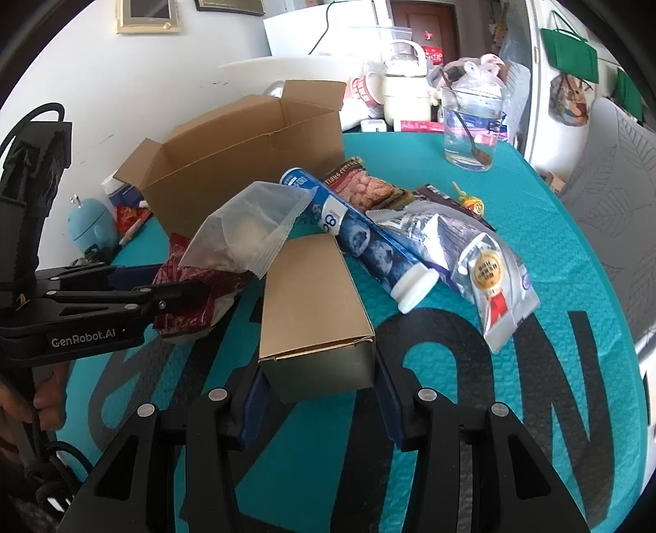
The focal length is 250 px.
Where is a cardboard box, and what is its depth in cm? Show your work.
Location: (317, 332)
Edges: (261, 325), (363, 308)
Span in the image = sqrt((363 - 261)^2 + (325 - 308)^2) = 103 px
Physical span ≈ 4.4 cm
Distance from the camera = focal length * physical span / span in the image = 250 * 4.4 / 103 = 10.7 cm
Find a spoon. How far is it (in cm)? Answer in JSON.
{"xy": [484, 158], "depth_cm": 25.4}
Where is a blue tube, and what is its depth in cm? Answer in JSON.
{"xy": [402, 274], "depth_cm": 14.2}
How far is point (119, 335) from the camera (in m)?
0.085
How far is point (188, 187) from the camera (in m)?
0.219
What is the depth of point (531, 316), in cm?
13.2
